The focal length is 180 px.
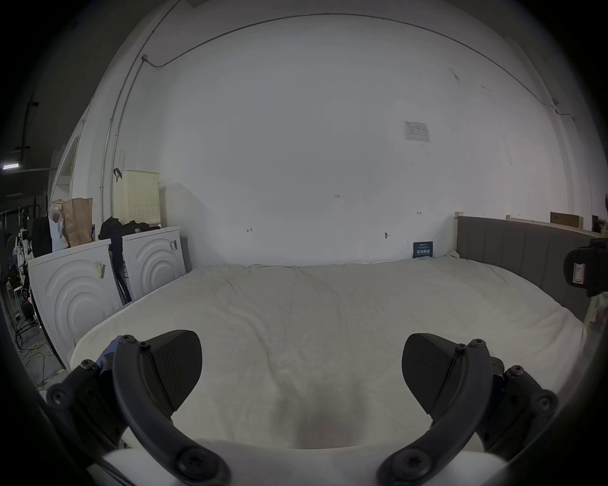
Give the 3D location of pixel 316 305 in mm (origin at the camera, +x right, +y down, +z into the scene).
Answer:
(46, 231, 647)

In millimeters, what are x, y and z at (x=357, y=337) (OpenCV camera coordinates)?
(149, 261, 445)

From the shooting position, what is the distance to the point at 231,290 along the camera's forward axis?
0.798 m

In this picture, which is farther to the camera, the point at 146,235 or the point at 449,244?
the point at 449,244

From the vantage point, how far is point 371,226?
3.865 feet

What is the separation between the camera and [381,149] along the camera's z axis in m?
1.079

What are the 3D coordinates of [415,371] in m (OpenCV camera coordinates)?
(0.054, 0.062, 0.062)

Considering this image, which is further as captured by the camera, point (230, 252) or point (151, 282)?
point (230, 252)

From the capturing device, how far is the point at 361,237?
119.7cm

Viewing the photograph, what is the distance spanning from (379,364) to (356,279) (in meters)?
0.552

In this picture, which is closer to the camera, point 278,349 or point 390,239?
point 278,349

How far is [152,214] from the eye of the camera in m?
1.130

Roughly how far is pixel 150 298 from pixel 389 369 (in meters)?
1.016

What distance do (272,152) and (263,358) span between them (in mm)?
1230

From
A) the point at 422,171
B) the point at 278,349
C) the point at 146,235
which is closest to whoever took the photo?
the point at 278,349

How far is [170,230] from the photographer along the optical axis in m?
1.113

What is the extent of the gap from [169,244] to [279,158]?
103.0cm

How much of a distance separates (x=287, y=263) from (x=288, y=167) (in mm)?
678

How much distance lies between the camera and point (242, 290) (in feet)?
2.626

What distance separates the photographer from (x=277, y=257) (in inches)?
50.61

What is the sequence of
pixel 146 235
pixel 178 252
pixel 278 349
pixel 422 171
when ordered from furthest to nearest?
pixel 178 252
pixel 422 171
pixel 146 235
pixel 278 349

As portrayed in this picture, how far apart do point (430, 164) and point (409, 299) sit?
1.061 metres

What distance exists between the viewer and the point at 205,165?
4.061 ft
